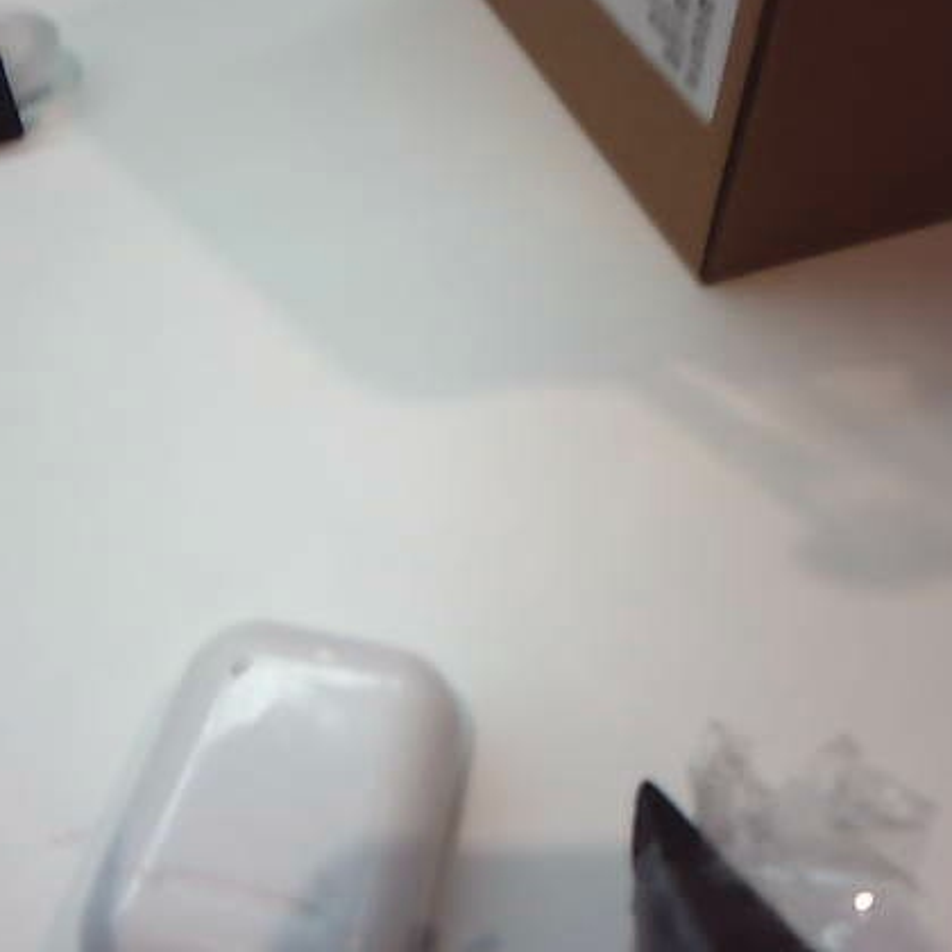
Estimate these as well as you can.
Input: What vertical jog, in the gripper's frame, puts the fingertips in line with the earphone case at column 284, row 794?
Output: 3.3cm down.
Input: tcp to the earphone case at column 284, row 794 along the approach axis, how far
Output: 3.2cm.
